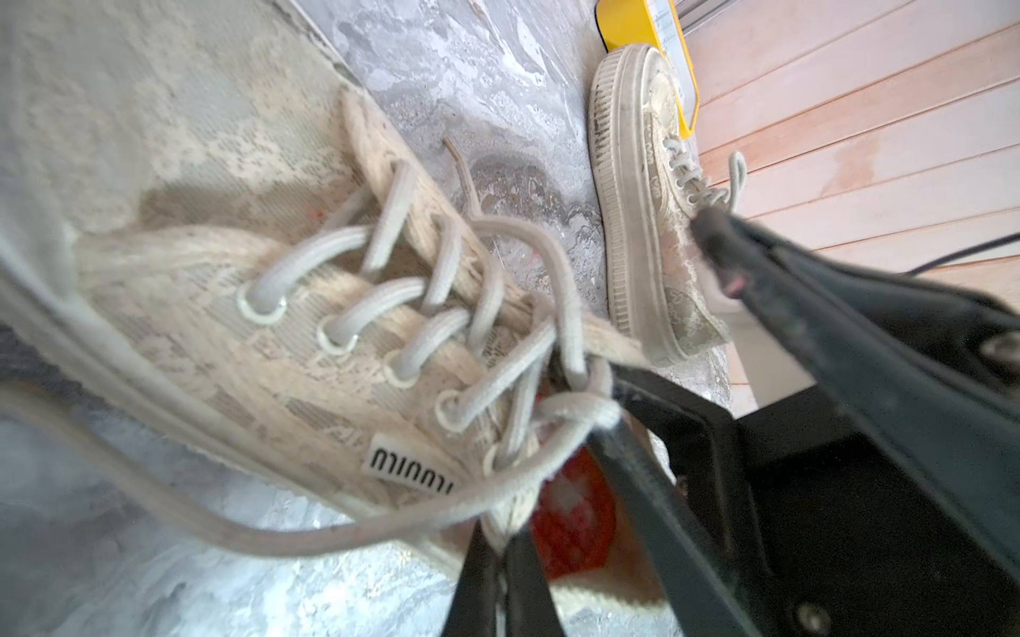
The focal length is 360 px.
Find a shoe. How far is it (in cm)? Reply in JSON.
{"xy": [653, 191], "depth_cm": 25.7}
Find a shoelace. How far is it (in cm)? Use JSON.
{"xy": [681, 164], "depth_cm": 26.8}
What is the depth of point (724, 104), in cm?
56.1
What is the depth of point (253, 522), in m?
0.111
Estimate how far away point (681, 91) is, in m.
0.363
